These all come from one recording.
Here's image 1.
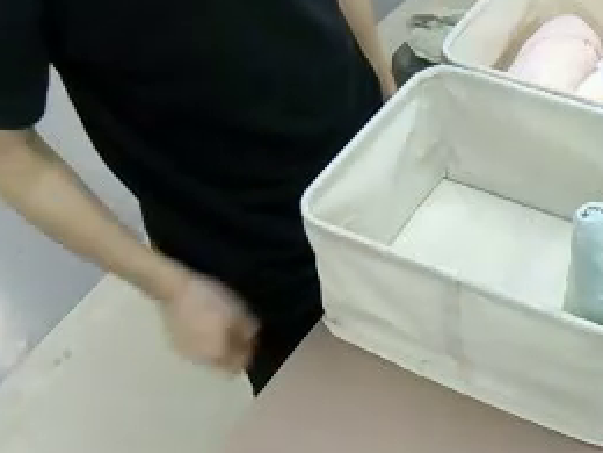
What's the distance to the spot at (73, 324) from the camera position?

1957 millimetres

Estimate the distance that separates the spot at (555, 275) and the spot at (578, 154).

109 millimetres

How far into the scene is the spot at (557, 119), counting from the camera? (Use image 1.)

686 millimetres

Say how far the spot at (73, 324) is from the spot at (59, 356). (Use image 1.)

93 millimetres

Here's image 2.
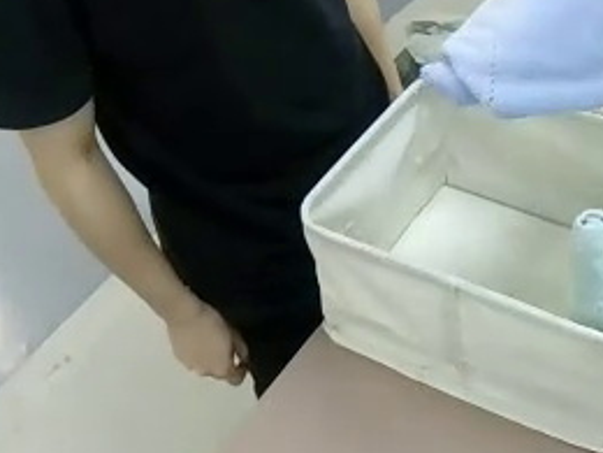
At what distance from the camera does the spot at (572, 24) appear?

456 millimetres

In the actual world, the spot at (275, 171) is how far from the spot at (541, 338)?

388 millimetres

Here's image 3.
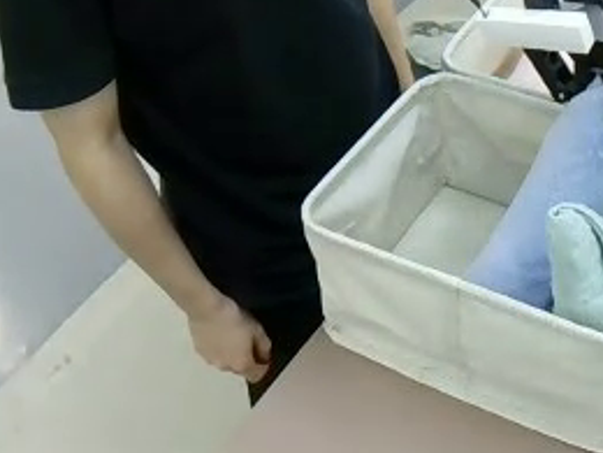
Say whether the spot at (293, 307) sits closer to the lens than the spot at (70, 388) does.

Yes

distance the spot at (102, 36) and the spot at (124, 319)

1339 millimetres

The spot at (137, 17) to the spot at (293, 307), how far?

413 millimetres

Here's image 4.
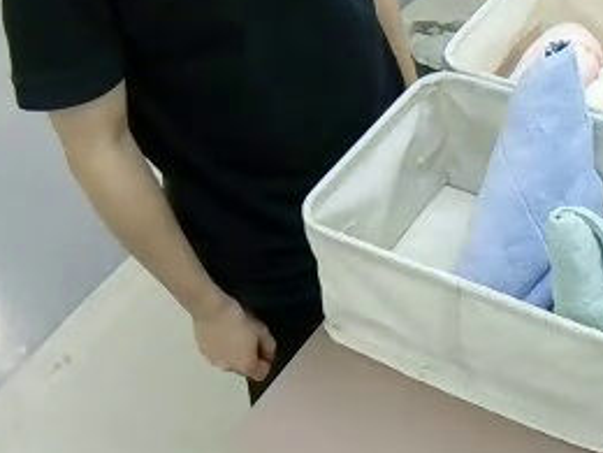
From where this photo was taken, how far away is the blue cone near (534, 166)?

626 millimetres

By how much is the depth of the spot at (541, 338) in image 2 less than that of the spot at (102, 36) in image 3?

148 millimetres

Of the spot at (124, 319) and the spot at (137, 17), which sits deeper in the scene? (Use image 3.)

The spot at (124, 319)

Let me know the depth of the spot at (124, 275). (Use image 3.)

2044 millimetres

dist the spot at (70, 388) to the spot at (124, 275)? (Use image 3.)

331 millimetres

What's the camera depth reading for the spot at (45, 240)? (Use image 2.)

2216 millimetres

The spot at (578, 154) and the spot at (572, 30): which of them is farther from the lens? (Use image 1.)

The spot at (572, 30)

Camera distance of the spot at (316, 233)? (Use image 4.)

615 millimetres

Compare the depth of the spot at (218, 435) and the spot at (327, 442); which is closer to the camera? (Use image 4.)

The spot at (327, 442)

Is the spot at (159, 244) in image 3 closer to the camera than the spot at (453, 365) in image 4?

No

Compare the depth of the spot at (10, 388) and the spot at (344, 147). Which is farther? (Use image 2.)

The spot at (10, 388)

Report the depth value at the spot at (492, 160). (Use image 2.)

761 millimetres

